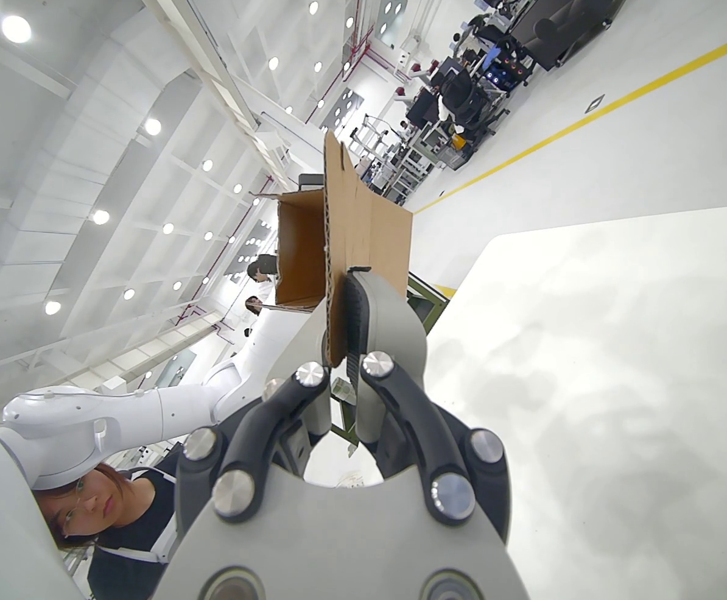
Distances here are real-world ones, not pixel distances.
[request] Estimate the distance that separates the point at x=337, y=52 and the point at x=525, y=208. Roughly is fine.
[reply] About 5.8 m.
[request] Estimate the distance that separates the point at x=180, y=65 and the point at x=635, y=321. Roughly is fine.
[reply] About 5.2 m.
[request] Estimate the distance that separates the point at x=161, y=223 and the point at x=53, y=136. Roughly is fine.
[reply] About 1.8 m.
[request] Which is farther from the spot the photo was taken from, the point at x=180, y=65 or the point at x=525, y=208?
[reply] The point at x=180, y=65.
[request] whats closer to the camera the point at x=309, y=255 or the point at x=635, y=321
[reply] The point at x=309, y=255.
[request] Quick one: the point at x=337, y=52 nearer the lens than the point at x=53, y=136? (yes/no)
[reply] No.
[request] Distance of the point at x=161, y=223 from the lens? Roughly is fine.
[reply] About 4.5 m.
